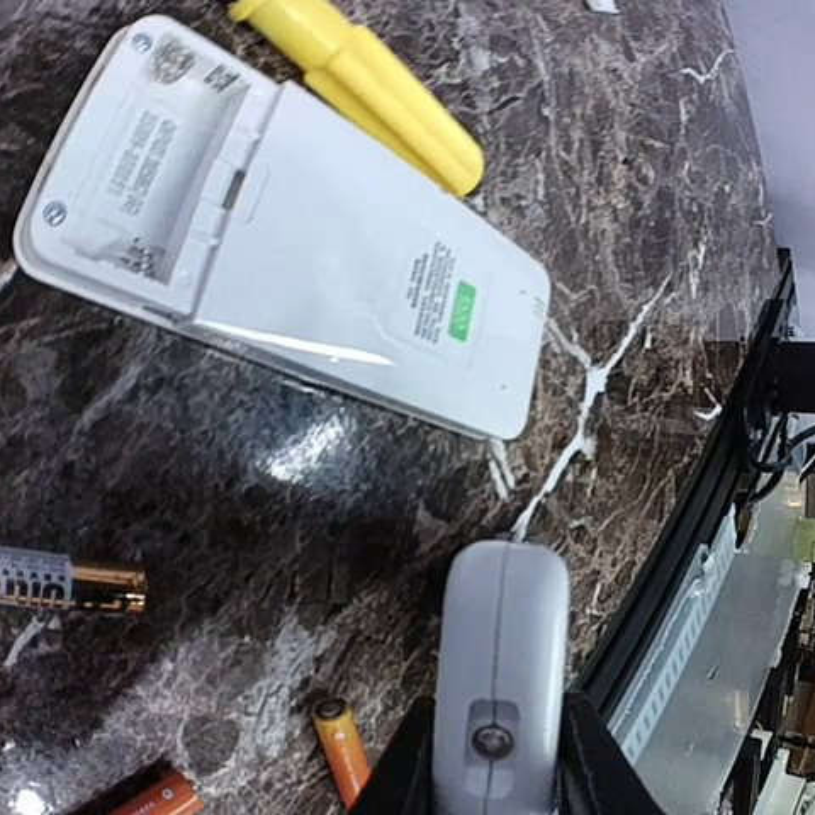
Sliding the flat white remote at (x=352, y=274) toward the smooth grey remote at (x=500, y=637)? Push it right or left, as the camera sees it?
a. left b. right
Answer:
b.
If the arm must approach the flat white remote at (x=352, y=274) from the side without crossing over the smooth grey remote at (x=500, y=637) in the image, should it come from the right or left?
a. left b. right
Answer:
a.
